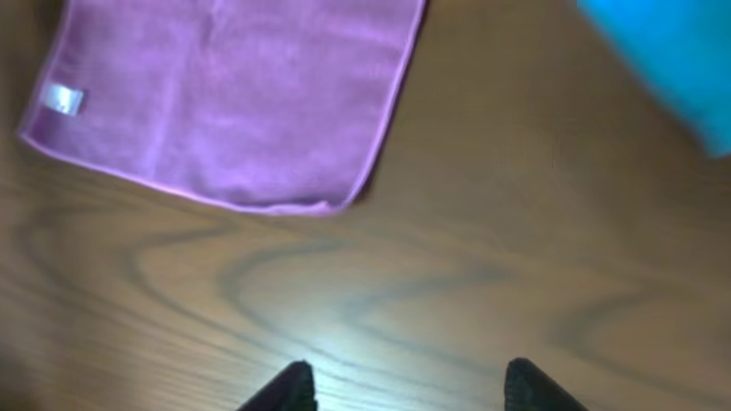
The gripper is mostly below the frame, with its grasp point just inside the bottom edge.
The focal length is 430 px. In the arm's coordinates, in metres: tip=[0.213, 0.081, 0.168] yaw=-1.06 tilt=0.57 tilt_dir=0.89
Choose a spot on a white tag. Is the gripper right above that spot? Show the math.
White tag: at (61, 98)
Going straight down, the gripper lands at: (471, 318)
Error right in the image ≈ -0.341 m
Error up in the image ≈ 0.173 m
Image right, in the arm's axes = (cos(yaw), sin(yaw)) = (cos(-1.06), sin(-1.06)) = (0.489, -0.872)
Image up, in the arm's axes = (-sin(yaw), cos(yaw)) = (0.872, 0.489)
Move = error right * image right + error up * image up = -0.341 * (0.489, -0.872) + 0.173 * (0.872, 0.489) = (-0.016, 0.382) m
New position = tip + move = (0.213, 0.081) + (-0.016, 0.382) = (0.197, 0.463) m
Distance to move = sqrt((-0.016)^2 + 0.382^2) = 0.382 m
Lined up (within 0.02 m)? 0.382 >= 0.02, so no
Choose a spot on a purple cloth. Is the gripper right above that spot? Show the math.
Purple cloth: at (240, 90)
Going straight down, the gripper lands at: (471, 318)
Error right in the image ≈ -0.169 m
Error up in the image ≈ 0.162 m
Image right, in the arm's axes = (cos(yaw), sin(yaw)) = (cos(-1.06), sin(-1.06)) = (0.489, -0.872)
Image up, in the arm's axes = (-sin(yaw), cos(yaw)) = (0.872, 0.489)
Move = error right * image right + error up * image up = -0.169 * (0.489, -0.872) + 0.162 * (0.872, 0.489) = (0.059, 0.227) m
New position = tip + move = (0.213, 0.081) + (0.059, 0.227) = (0.272, 0.308) m
Distance to move = sqrt(0.059^2 + 0.227^2) = 0.235 m
Lined up (within 0.02 m)? 0.235 >= 0.02, so no
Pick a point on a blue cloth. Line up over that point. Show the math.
Blue cloth: at (729, 57)
Going straight down, the gripper lands at: (471, 318)
Error right in the image ≈ 0.145 m
Error up in the image ≈ 0.148 m
Image right, in the arm's axes = (cos(yaw), sin(yaw)) = (cos(-1.06), sin(-1.06)) = (0.489, -0.872)
Image up, in the arm's axes = (-sin(yaw), cos(yaw)) = (0.872, 0.489)
Move = error right * image right + error up * image up = 0.145 * (0.489, -0.872) + 0.148 * (0.872, 0.489) = (0.200, -0.054) m
New position = tip + move = (0.213, 0.081) + (0.200, -0.054) = (0.413, 0.027) m
Distance to move = sqrt(0.200^2 + (-0.054)^2) = 0.207 m
Lined up before the move (within 0.02 m)? 0.207 >= 0.02, so no
